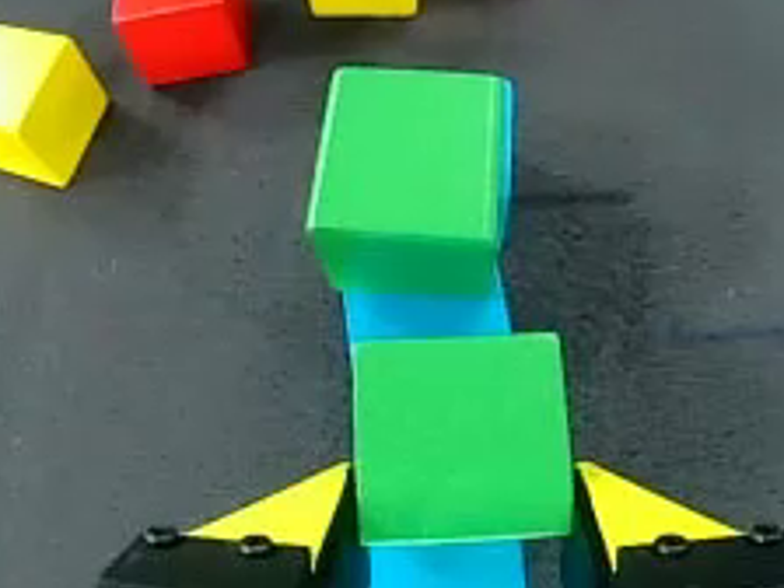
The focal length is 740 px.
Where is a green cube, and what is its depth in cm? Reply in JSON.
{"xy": [456, 421], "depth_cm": 9.3}
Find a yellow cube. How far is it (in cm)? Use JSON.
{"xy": [22, 106], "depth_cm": 15.2}
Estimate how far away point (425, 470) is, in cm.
9.0
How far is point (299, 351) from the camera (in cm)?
16.0
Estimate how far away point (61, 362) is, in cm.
15.5
